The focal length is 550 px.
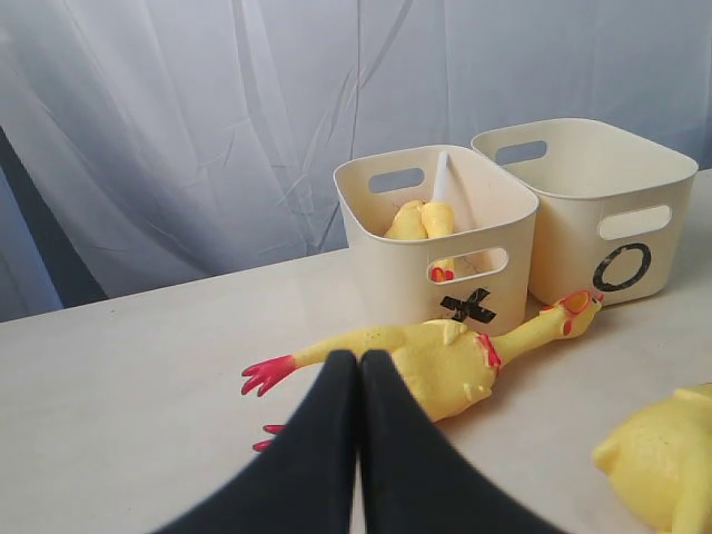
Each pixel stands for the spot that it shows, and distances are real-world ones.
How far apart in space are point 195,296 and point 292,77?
0.344 m

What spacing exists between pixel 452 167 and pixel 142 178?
499 mm

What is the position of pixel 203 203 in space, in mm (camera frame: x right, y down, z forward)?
(-250, -64, 904)

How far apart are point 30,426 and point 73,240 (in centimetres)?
50.1

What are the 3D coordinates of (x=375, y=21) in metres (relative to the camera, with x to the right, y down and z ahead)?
(0.030, -0.314, 0.787)

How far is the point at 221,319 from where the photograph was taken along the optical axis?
671 mm

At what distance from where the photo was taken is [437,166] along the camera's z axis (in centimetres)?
71.9

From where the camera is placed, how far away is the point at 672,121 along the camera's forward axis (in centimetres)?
97.0

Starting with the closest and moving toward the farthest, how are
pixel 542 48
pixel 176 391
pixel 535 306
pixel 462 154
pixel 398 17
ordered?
pixel 176 391 → pixel 535 306 → pixel 462 154 → pixel 398 17 → pixel 542 48

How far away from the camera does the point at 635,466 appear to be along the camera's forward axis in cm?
35.7

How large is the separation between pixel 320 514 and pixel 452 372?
0.433m

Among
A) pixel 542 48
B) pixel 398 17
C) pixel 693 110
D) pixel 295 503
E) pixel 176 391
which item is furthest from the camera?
pixel 693 110

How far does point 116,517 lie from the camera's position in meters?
0.441

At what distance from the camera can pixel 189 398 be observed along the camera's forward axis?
55.3 centimetres

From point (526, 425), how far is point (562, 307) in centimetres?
12.5

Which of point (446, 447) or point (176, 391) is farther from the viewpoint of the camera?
point (176, 391)

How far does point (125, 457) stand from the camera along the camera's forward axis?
49.5 cm

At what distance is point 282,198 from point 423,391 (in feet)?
1.712

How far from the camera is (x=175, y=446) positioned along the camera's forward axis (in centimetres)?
50.0

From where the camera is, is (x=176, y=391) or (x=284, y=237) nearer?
(x=176, y=391)

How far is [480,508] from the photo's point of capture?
0.208 ft

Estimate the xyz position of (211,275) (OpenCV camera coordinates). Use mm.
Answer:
(-273, 64, 1049)

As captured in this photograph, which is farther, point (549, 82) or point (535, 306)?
point (549, 82)
